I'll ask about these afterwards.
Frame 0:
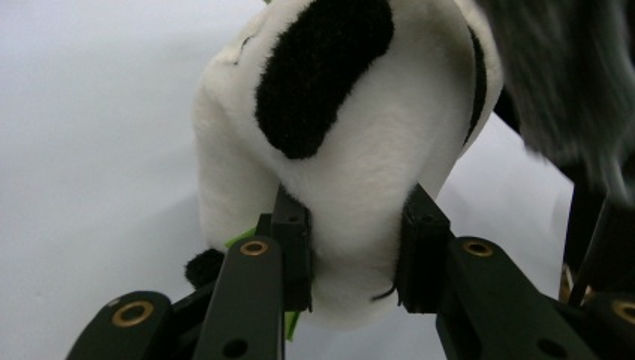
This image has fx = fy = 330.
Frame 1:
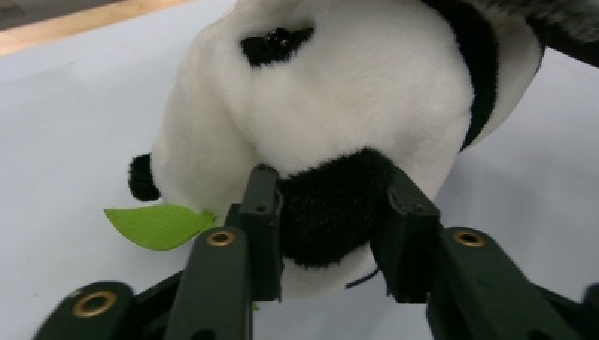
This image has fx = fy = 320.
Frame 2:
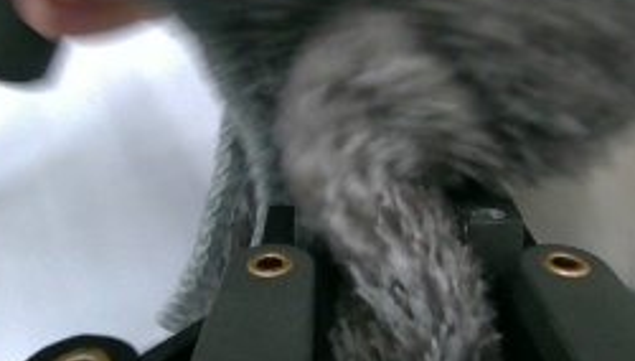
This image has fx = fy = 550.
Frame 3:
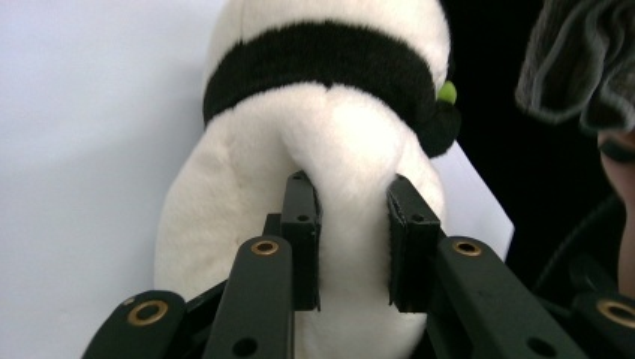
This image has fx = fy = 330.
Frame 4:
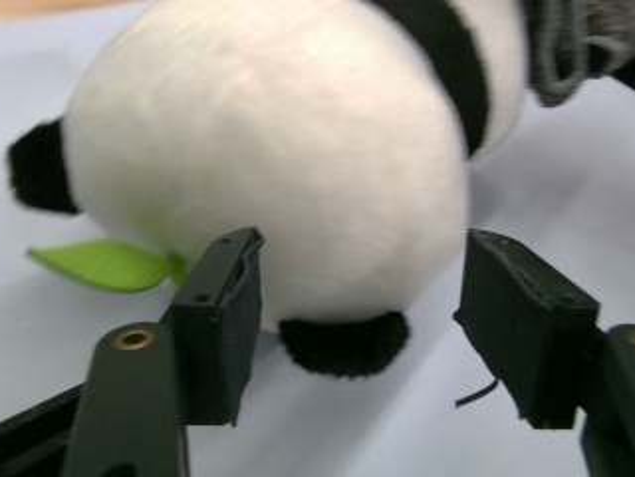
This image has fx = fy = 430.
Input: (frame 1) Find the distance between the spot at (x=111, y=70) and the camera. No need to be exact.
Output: roughly 250 mm
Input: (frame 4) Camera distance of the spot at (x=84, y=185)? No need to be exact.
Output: roughly 131 mm
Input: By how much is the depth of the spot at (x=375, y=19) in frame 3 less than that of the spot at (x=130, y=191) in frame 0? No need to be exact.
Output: 48 mm
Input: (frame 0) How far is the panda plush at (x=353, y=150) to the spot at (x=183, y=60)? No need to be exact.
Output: roughly 207 mm
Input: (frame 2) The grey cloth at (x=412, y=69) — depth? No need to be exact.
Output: roughly 83 mm
